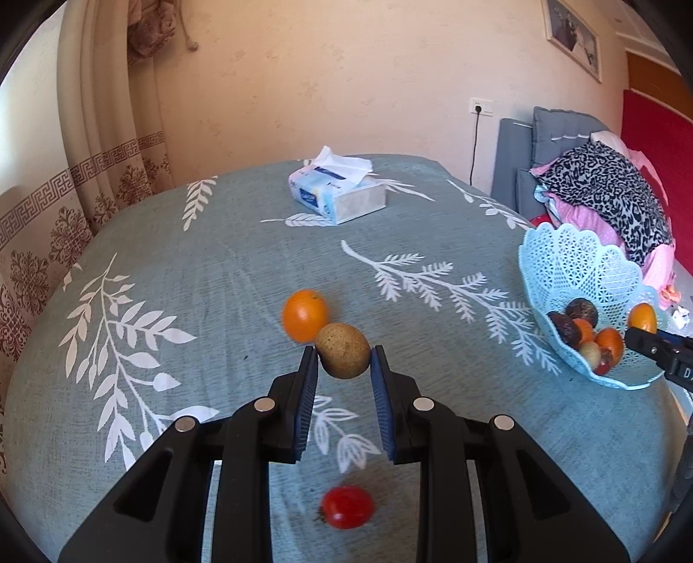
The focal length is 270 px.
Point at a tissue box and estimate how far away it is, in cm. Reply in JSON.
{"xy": [335, 190], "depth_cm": 32.3}
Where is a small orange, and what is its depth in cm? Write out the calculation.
Location: (305, 315)
Opposite edges: (288, 335), (321, 295)
Span in pixels = sqrt((321 - 288)^2 + (335 - 295)^2) = 52 px
Real span ≈ 4.0 cm
Depth = focal length * real span / span in pixels = 270 * 4.0 / 52 = 20.8 cm
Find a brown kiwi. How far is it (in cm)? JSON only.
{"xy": [342, 350], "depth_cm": 11.4}
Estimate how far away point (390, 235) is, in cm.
32.3
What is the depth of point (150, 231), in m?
0.36
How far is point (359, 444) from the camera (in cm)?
14.8
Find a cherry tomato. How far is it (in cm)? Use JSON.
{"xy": [348, 506], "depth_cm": 10.1}
